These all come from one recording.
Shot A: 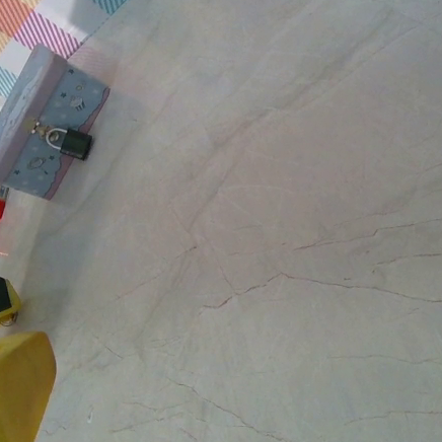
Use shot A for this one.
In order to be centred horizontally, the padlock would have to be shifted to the right.
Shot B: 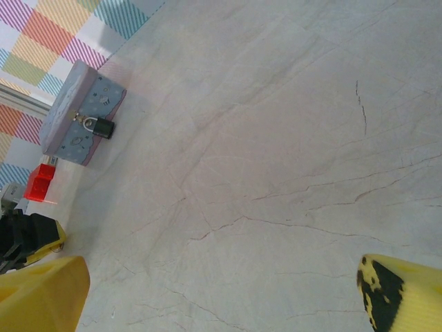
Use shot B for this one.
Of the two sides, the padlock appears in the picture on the left.
